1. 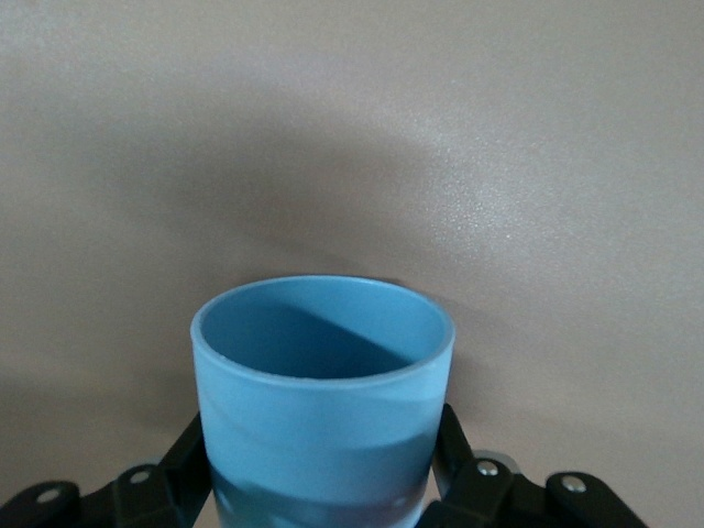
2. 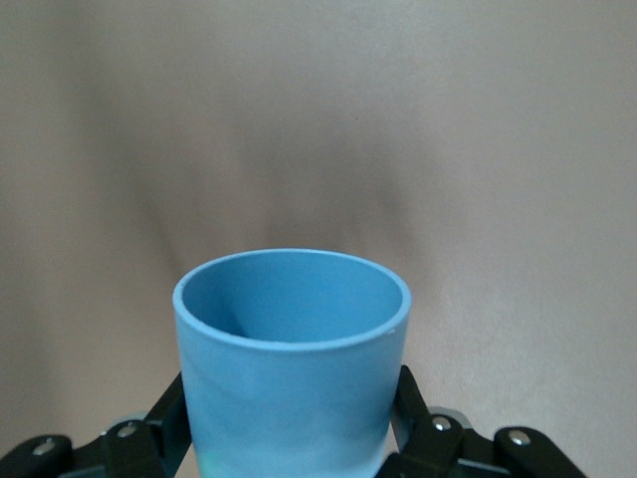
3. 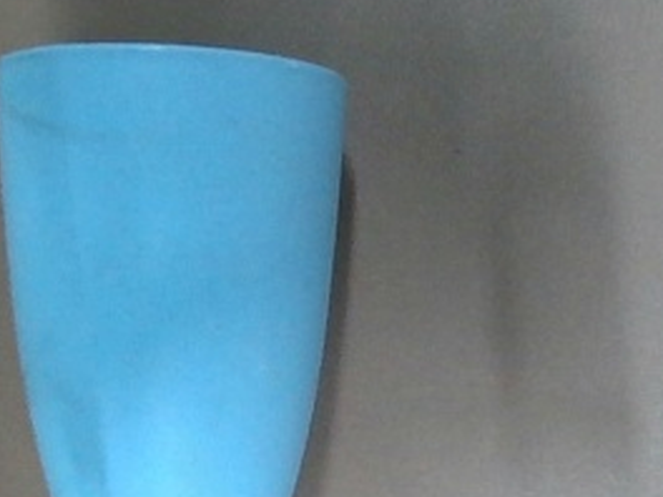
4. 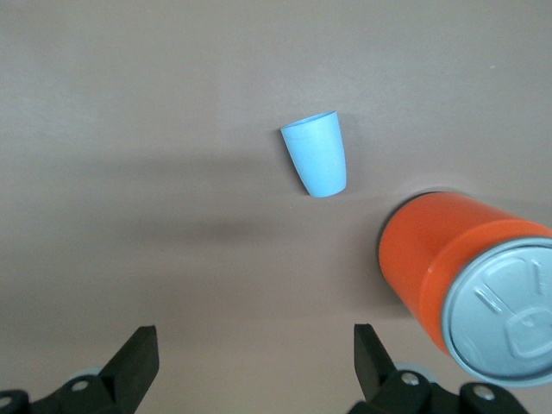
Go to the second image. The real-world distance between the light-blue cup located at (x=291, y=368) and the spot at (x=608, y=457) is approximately 245 millimetres.
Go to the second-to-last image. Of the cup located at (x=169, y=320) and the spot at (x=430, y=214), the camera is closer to the cup located at (x=169, y=320).
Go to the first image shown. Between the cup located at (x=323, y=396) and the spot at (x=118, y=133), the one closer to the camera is the cup located at (x=323, y=396).
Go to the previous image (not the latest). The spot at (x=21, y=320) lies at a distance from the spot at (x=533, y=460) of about 129 millimetres.
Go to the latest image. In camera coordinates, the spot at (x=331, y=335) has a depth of 573 millimetres.
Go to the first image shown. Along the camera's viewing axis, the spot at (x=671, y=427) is 172 millimetres out.
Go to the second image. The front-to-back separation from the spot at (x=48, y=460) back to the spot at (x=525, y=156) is 144 millimetres.
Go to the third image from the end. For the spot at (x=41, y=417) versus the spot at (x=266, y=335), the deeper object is the spot at (x=41, y=417).
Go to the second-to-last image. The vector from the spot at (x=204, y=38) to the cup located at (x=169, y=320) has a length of 98 millimetres.
